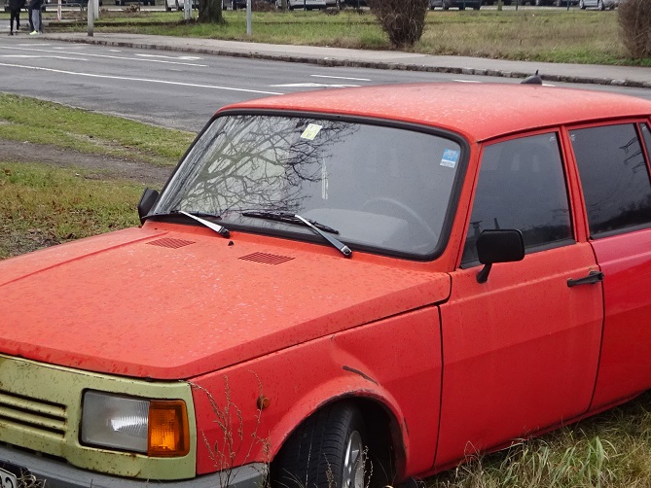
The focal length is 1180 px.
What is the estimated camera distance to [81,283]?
14.3 feet

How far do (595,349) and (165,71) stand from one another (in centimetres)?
2424

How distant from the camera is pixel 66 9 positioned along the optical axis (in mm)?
68928

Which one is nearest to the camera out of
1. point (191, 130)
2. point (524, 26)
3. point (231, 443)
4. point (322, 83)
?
point (231, 443)

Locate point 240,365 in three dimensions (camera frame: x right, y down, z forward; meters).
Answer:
(-0.26, 0.38, 3.69)

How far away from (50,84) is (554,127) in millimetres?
20874

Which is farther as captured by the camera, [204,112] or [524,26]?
[524,26]

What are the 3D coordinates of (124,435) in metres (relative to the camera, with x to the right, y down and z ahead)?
(-0.62, 0.59, 3.62)

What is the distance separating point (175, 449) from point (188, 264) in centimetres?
104

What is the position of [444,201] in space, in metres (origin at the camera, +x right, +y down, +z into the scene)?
(0.46, -0.16, 4.56)

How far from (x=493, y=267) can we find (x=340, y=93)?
1221 mm

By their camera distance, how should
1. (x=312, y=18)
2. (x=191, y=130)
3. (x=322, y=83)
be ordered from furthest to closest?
1. (x=312, y=18)
2. (x=322, y=83)
3. (x=191, y=130)

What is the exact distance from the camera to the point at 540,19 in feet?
161

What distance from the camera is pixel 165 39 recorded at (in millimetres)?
41577

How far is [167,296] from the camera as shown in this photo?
13.5 feet

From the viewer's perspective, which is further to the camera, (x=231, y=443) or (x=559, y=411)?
(x=559, y=411)

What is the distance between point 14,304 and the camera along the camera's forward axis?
4170 mm

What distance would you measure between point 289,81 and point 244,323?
70.4ft

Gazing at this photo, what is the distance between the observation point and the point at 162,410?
3.59 meters

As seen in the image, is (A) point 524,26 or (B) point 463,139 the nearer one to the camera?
(B) point 463,139

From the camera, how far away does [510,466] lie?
188 inches

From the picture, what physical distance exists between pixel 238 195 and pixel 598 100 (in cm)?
181

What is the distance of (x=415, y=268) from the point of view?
440cm
